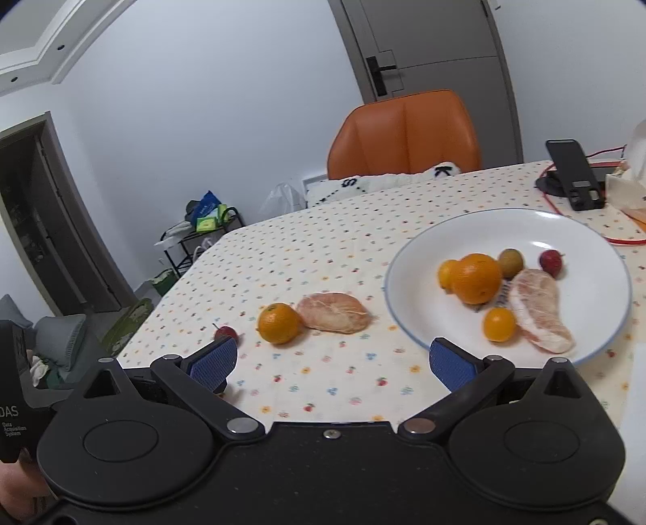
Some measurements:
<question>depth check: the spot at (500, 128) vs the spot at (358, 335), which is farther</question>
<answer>The spot at (500, 128).</answer>
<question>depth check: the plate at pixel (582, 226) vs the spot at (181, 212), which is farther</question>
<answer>The spot at (181, 212).</answer>
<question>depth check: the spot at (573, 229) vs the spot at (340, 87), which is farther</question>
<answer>The spot at (340, 87).</answer>
